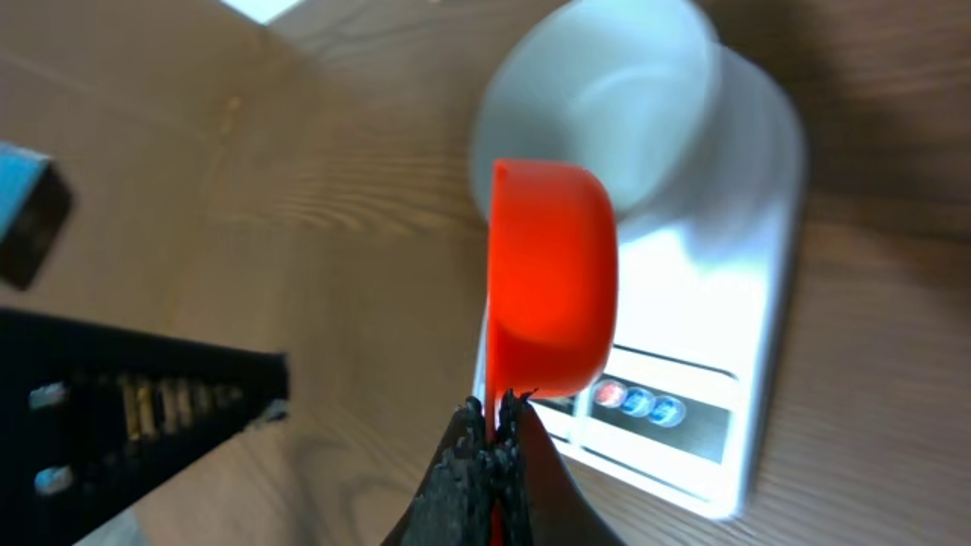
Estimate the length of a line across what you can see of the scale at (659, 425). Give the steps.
Real size ≈ 17.8 cm
Edge pixels: (625, 480), (797, 124)
Size in pixels = √((797 − 625)² + (480 − 124)²) = 395 px
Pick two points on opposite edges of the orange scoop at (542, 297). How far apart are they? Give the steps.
Real size ≈ 2.7 cm
Edge pixels: (489, 296), (616, 299)
Size in pixels = √((616 − 489)² + (299 − 296)²) = 127 px
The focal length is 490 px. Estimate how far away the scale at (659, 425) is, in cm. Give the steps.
Depth = focal length × real size / size in pixels = 490 × 17.8 / 395 = 22.1 cm
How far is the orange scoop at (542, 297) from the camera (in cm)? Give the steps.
Depth = focal length × real size / size in pixels = 490 × 2.7 / 127 = 10.4 cm
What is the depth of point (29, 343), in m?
0.123
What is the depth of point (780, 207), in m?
0.205
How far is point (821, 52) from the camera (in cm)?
23.0
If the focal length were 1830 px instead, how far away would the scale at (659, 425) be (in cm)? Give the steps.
Depth = focal length × real size / size in pixels = 1830 × 17.8 / 395 = 82.5 cm
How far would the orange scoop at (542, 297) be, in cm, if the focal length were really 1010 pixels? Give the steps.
Depth = focal length × real size / size in pixels = 1010 × 2.7 / 127 = 21.5 cm
